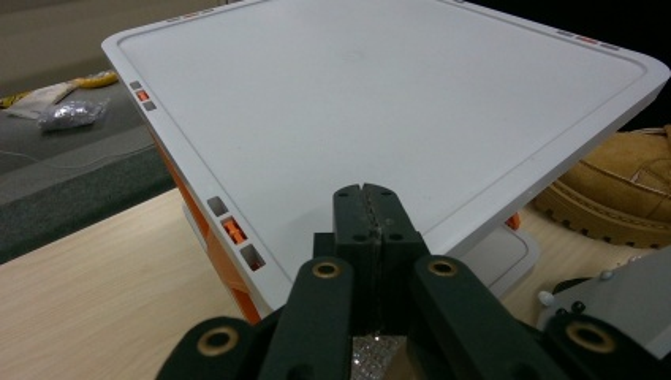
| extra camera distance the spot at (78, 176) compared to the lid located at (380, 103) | 116 cm |
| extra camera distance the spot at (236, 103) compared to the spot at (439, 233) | 8 cm |
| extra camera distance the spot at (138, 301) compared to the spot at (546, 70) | 10 cm |
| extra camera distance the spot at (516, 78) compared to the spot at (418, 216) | 8 cm |
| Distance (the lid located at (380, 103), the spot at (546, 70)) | 10 cm |
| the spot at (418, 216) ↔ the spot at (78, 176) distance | 160 cm |
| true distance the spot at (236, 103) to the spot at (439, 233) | 12 cm |
